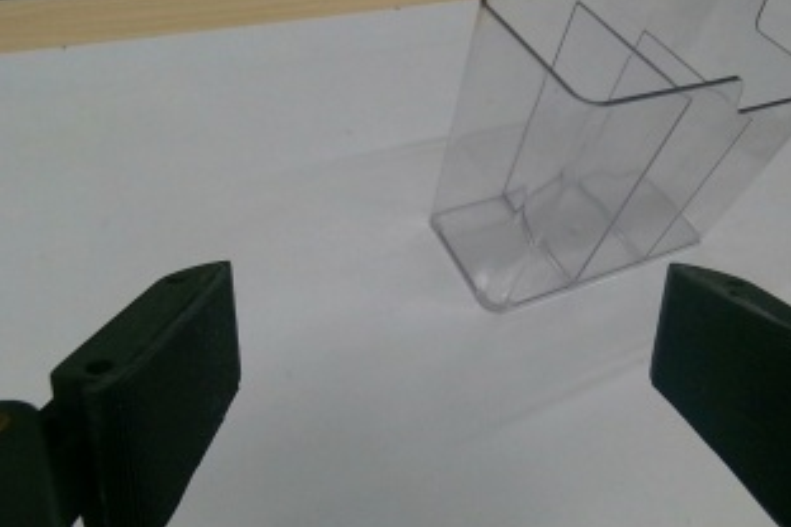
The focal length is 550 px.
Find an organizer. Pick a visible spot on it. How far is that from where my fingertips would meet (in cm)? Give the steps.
Where the fingertips would meet: at (460, 299), depth ~ 11.2 cm
Organizer: at (637, 100), depth ~ 15.2 cm
Ahead = object depth - fingertip depth = 15.2 - 11.2 = 4.0 cm
Right of the fingertips ~ 5.3 cm
Down from the fingertips ~ -5.5 cm
Straight-line distance = sqrt(ahead**2 + right**2 + down**2) = sqrt(4.0**2 + 5.3**2 + (-5.5)**2) = 8.6 cm
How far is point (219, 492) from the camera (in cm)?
17.3
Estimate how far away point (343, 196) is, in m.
0.254
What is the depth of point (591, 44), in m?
0.210
